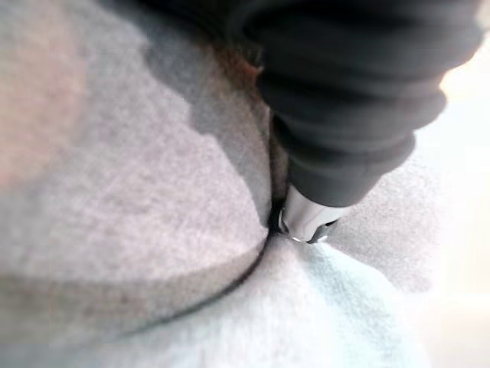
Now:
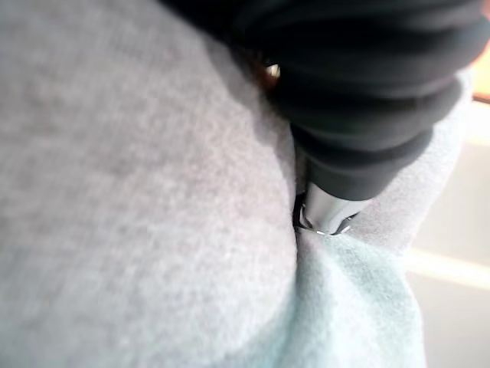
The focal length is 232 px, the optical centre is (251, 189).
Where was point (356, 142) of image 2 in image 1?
on the gripper
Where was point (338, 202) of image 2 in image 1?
moved
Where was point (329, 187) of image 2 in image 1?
on the gripper
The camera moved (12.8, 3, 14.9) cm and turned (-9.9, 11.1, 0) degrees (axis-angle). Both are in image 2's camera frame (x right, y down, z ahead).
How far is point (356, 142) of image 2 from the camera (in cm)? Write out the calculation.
Same point in image 1: it moves with the camera, so can't triangulate
Estimated depth ≈ 6.6 cm
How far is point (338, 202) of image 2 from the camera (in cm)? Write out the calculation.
Same point in image 1: it moved, so can't triangulate
Estimated depth ≈ 7.9 cm
